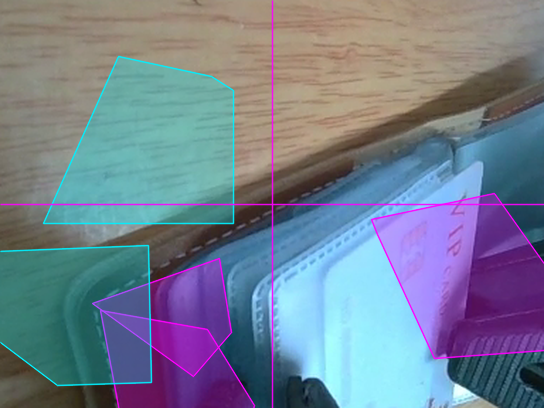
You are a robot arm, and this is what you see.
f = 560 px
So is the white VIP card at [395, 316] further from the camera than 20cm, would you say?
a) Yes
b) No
b)
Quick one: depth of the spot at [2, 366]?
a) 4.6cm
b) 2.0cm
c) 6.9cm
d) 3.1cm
c)
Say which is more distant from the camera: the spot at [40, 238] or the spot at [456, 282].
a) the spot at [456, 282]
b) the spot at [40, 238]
a)
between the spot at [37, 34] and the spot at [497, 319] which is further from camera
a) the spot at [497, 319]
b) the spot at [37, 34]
a)
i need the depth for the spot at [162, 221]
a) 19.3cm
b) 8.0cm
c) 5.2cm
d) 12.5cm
b)
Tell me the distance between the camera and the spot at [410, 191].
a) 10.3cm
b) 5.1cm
a)
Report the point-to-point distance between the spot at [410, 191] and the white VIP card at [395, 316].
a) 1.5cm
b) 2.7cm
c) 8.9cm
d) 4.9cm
b)
